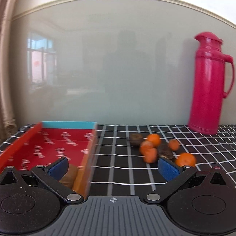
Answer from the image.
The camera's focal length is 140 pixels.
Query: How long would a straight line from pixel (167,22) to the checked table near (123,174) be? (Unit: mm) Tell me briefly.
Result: 556 mm or so.
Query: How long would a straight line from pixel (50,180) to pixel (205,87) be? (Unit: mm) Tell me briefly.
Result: 504 mm or so.
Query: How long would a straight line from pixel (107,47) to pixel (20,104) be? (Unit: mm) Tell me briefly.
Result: 465 mm or so.
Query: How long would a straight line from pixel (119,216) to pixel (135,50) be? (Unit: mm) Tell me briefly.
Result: 513 mm or so.
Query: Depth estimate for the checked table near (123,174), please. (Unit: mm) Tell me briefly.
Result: 249 mm, roughly.
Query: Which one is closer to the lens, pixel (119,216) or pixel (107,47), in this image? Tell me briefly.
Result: Going with pixel (119,216).
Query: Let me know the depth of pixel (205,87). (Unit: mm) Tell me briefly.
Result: It's 401 mm away.
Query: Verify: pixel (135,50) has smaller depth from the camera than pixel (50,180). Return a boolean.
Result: False
